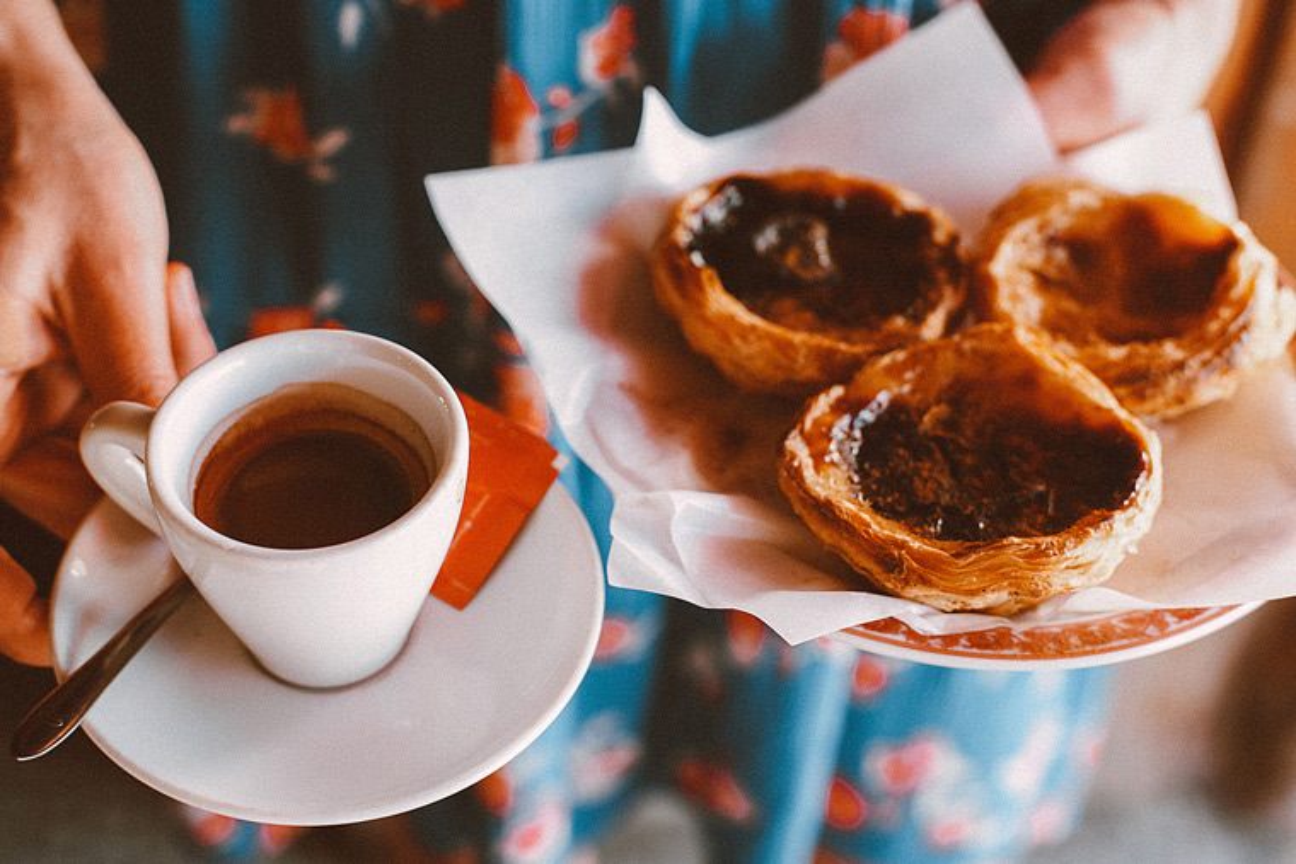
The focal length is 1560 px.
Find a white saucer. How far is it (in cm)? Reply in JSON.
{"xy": [329, 731], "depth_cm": 31.8}
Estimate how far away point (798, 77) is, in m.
0.468
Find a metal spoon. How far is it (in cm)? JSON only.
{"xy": [92, 677], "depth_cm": 30.6}
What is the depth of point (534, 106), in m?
0.419
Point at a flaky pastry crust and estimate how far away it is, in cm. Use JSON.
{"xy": [974, 471], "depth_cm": 37.5}
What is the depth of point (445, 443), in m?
0.306
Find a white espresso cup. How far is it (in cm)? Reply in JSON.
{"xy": [299, 486], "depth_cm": 32.3}
